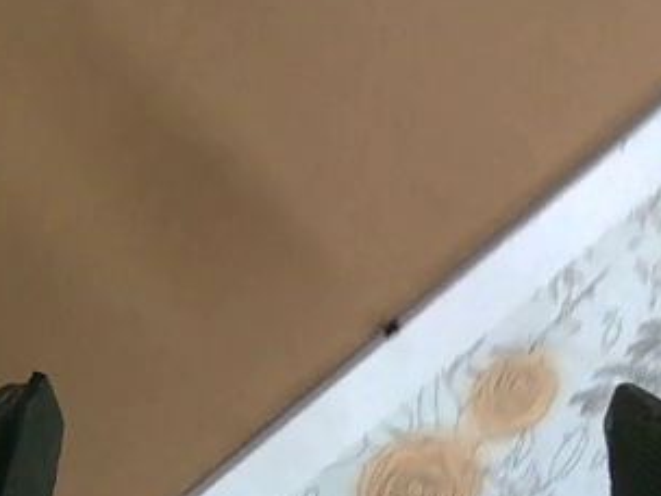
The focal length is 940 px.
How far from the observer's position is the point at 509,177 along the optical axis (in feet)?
0.775

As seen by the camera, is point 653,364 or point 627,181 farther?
point 653,364

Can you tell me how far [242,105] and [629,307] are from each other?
13.5cm

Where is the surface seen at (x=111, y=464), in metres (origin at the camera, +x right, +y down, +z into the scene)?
(-0.057, 0.056, 0.241)

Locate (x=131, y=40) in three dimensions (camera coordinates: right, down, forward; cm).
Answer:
(-4.4, -4.6, 21.1)

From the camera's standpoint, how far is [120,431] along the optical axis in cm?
24.0

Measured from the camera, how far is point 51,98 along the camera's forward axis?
21.3 cm

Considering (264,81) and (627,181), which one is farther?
(627,181)

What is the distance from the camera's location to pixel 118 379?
0.236 meters

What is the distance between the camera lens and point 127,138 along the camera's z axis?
21.8cm

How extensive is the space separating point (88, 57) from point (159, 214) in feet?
0.130

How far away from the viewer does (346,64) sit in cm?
22.1

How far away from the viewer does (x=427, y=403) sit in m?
0.274

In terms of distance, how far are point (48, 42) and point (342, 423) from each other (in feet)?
0.387

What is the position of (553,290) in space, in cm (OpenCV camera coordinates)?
(6.5, 1.3, 27.2)

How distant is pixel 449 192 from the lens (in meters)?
0.235

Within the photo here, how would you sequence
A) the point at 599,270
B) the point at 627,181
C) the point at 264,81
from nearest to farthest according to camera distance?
1. the point at 264,81
2. the point at 627,181
3. the point at 599,270

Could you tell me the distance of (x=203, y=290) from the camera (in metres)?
0.233

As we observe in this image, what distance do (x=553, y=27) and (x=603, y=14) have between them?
0.043ft

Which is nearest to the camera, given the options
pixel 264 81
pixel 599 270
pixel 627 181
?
pixel 264 81

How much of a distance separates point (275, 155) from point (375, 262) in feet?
0.123

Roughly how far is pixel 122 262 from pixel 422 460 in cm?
11.2
